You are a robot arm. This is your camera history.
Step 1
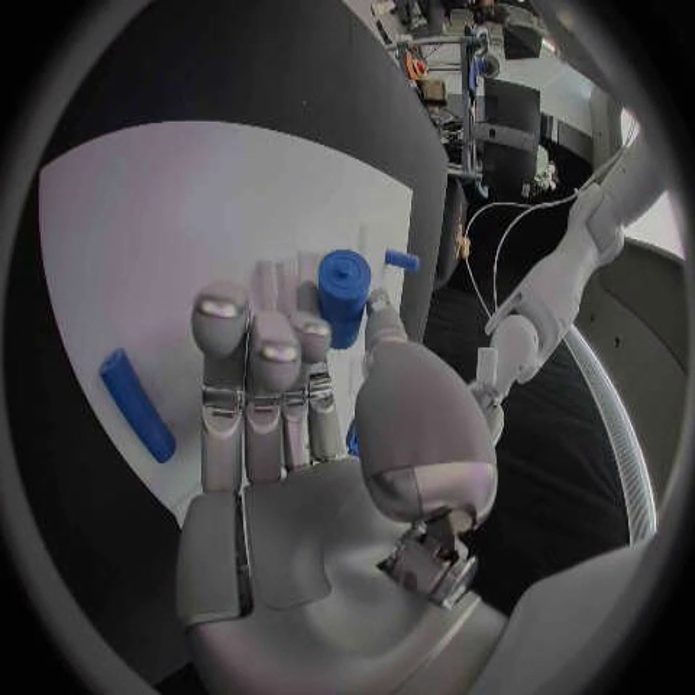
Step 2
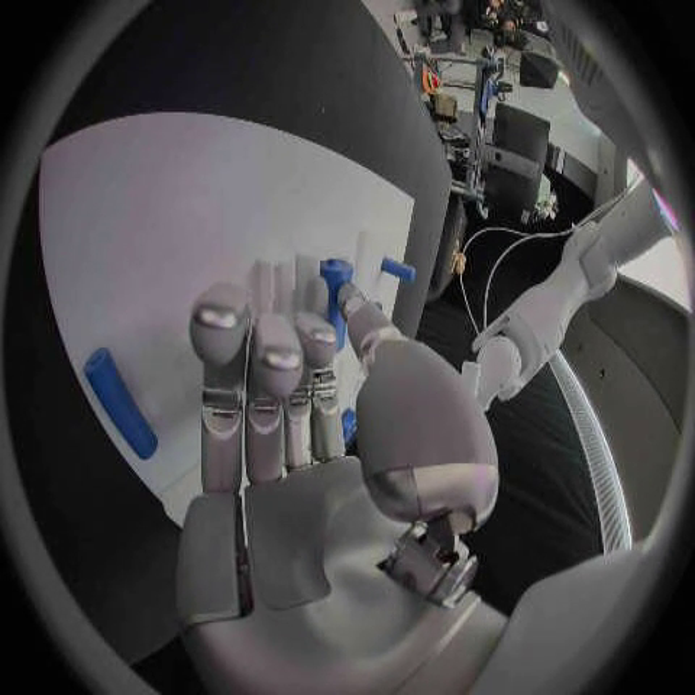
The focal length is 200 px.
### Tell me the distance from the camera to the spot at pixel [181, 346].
~89 millimetres

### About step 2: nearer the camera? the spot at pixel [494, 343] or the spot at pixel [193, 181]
the spot at pixel [193, 181]

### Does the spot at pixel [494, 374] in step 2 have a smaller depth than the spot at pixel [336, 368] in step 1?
no

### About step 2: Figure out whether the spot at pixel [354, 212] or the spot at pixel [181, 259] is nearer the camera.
the spot at pixel [181, 259]

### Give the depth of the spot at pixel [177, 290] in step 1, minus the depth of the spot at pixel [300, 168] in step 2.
-37 millimetres

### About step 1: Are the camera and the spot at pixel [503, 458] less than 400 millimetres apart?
no

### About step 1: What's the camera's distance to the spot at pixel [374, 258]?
~219 millimetres

